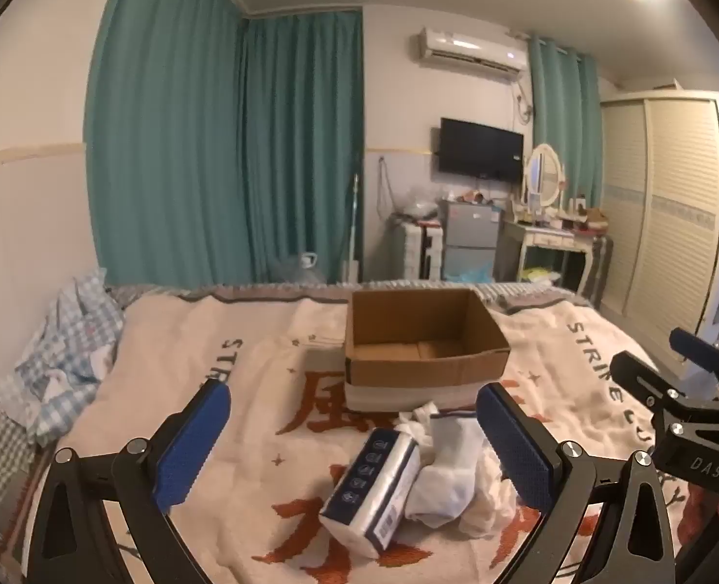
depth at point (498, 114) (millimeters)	1911
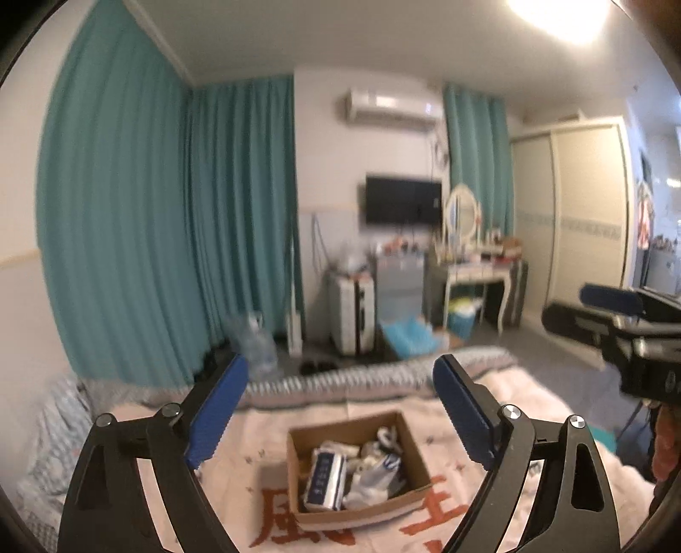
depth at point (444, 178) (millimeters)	2175
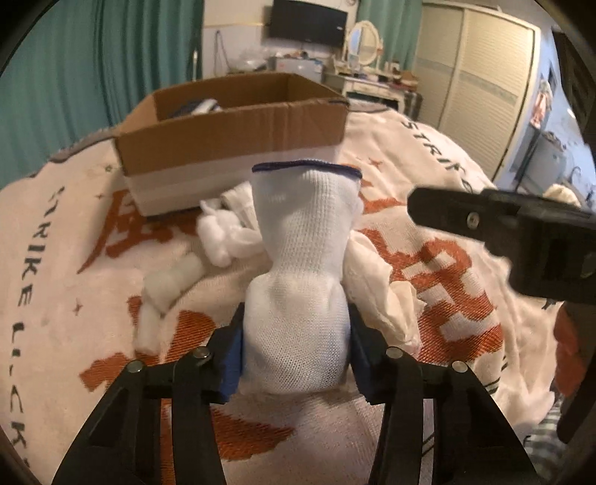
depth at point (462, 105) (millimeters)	1466
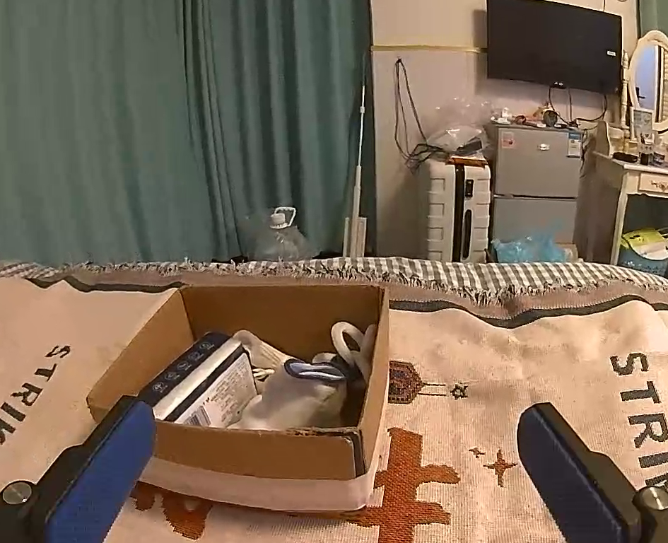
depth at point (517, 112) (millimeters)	1826
